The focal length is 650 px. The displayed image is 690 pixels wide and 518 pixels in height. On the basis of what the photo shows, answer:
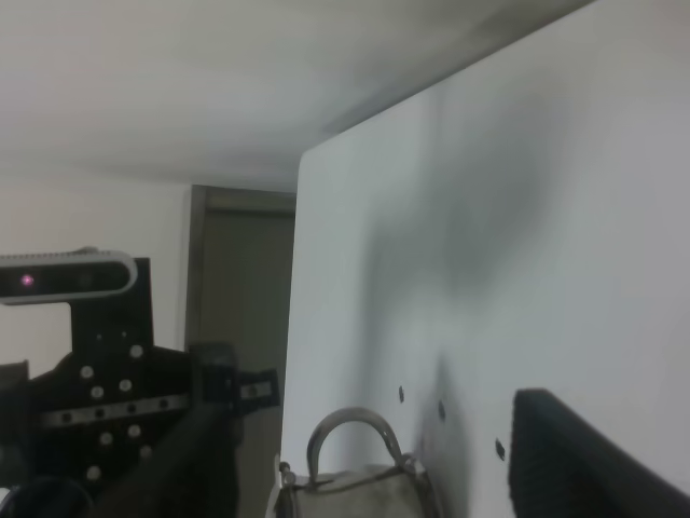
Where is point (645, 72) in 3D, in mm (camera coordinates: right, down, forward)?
(121, -76, 269)

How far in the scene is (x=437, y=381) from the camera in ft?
1.383

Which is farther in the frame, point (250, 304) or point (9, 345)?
point (250, 304)

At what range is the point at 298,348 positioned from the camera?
2.695 ft

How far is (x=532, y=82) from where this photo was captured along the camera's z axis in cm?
35.4

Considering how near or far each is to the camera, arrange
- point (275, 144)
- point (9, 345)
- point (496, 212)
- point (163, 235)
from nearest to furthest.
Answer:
point (496, 212), point (275, 144), point (9, 345), point (163, 235)

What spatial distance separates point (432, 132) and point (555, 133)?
151 millimetres

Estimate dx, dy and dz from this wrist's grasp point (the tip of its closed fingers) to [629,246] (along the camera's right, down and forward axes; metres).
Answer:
(0.112, -0.035, 0.149)

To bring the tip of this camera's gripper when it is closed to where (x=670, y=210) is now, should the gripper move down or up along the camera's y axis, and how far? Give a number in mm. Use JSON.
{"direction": "up", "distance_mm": 48}

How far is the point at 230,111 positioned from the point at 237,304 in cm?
48.4

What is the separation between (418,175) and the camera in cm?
48.6

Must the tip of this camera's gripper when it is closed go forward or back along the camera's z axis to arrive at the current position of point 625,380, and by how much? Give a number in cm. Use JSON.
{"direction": "forward", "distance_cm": 14.3}

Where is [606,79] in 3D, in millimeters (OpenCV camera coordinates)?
(114, -80, 293)

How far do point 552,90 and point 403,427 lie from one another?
254 mm

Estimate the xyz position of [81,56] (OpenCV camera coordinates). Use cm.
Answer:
(-19.6, -15.0, 48.9)

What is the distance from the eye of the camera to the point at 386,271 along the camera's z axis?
53.1 cm

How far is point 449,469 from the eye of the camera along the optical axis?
39.8cm

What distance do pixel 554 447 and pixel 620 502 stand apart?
1.8 centimetres

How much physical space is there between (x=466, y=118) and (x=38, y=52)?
0.314 m

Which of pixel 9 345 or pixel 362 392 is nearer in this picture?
pixel 362 392

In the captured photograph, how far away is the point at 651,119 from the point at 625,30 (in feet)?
0.156

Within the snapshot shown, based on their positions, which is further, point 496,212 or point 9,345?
point 9,345

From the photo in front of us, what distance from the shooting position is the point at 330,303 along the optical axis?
0.684 m

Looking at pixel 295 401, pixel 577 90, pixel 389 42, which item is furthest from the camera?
pixel 295 401

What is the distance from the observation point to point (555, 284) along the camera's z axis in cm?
31.5

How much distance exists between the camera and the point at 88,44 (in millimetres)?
469

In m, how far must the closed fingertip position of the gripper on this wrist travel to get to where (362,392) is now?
0.448
